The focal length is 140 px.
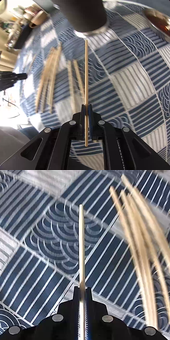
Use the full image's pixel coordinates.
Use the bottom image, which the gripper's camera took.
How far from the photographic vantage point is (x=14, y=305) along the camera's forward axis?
5.53 inches

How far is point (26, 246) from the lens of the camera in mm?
153

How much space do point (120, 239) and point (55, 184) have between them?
11.5 centimetres

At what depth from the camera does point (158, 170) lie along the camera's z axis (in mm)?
200

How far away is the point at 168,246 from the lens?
174 millimetres

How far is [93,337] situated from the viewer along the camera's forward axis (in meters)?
0.068

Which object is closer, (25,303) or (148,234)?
(25,303)

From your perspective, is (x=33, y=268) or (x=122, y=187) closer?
(x=33, y=268)

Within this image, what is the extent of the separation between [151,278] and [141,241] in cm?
5.0

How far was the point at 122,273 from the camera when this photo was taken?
161 millimetres

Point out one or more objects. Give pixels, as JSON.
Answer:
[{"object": "pale wooden chopstick", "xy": [81, 245]}]

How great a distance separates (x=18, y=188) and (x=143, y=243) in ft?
0.610

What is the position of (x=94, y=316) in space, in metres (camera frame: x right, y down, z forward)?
(0.006, 0.039, 0.083)

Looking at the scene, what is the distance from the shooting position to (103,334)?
6.9cm

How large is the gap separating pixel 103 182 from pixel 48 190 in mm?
78

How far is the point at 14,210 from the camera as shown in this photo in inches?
6.25

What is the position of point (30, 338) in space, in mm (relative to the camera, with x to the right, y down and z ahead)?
(-30, 47, 64)

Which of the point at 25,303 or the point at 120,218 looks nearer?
the point at 25,303
